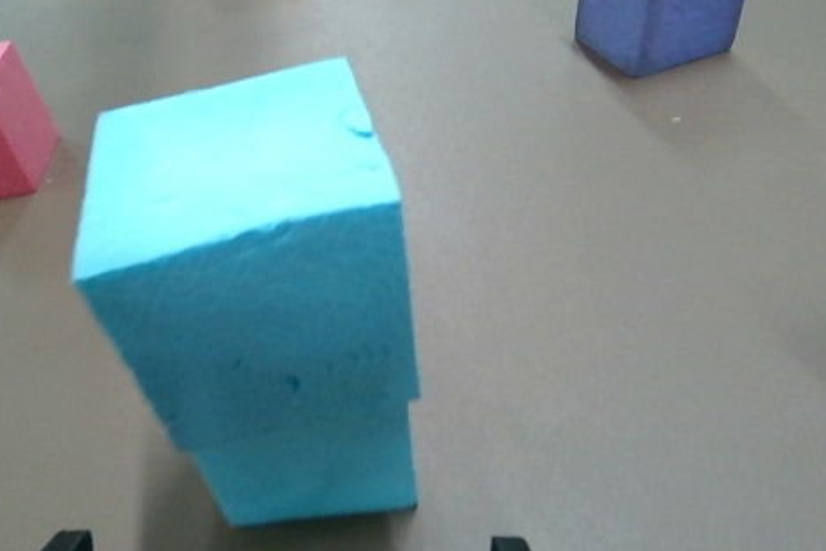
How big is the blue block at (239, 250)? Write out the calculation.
Real size ≈ 11.4 cm
Edge pixels: (202, 91), (297, 496)
Size in the image = √((297 − 202)² + (496 − 91)²) = 416 px
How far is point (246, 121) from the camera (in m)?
0.148
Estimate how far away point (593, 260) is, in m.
0.271
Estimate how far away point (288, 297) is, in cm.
13.6
